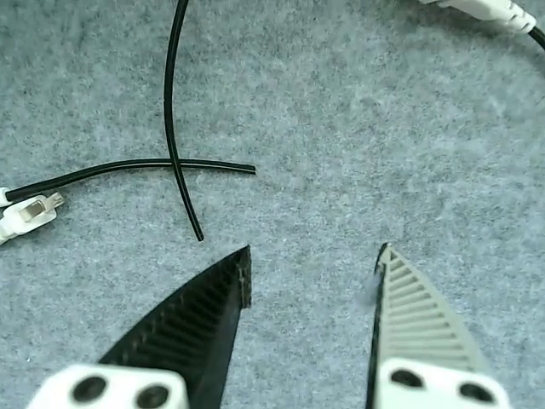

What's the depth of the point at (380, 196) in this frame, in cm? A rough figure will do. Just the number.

20

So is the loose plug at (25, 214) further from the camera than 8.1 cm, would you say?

Yes

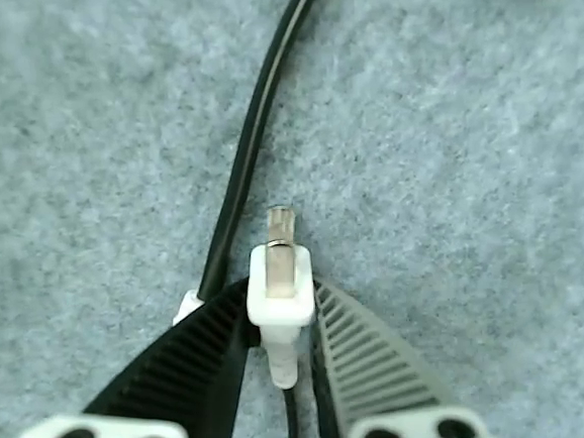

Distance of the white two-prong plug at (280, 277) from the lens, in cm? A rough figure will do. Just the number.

10

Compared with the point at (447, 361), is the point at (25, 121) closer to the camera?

Yes

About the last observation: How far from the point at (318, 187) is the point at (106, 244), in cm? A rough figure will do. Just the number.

5

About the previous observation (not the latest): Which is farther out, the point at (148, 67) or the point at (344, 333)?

point at (344, 333)

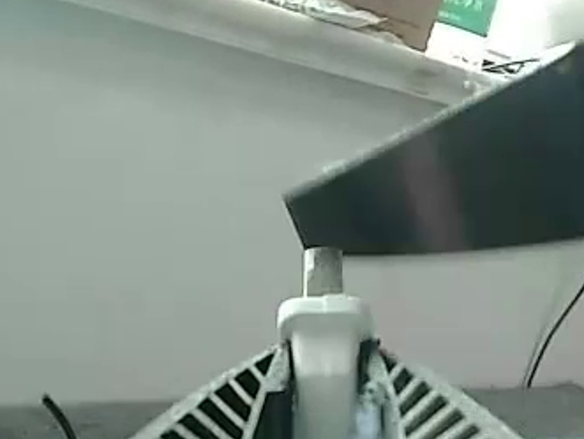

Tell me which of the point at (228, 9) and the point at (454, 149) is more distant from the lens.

point at (228, 9)

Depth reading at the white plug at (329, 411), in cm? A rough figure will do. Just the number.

12

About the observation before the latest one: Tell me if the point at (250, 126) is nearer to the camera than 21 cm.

Yes

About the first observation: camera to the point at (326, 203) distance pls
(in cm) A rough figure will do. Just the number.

20

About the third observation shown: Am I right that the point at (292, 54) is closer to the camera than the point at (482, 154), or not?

No

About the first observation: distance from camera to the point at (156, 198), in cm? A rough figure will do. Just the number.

20

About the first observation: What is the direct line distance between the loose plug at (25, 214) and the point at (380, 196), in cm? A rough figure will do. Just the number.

18

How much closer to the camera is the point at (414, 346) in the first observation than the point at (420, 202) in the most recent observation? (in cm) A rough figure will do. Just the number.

4

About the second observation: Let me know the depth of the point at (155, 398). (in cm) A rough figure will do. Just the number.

8

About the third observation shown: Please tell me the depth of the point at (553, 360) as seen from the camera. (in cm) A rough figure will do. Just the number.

74

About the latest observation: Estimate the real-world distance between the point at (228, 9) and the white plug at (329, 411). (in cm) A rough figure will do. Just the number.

35

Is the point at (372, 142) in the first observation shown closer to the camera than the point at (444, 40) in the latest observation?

Yes

